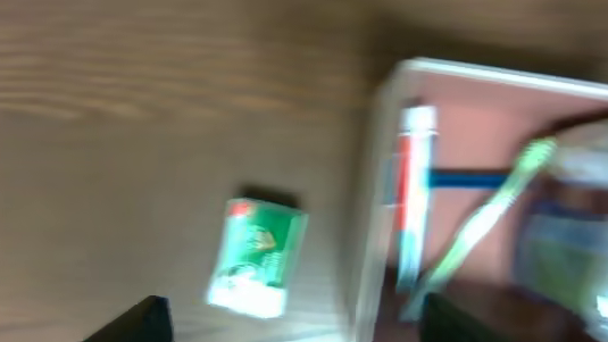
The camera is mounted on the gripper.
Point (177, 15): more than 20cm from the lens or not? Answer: yes
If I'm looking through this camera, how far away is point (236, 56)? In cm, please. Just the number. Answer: 31.4
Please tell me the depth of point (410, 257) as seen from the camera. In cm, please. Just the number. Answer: 31.3
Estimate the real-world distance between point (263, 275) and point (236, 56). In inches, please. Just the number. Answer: 7.2
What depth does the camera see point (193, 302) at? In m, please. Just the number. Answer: 0.312
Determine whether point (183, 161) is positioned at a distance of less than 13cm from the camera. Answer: no
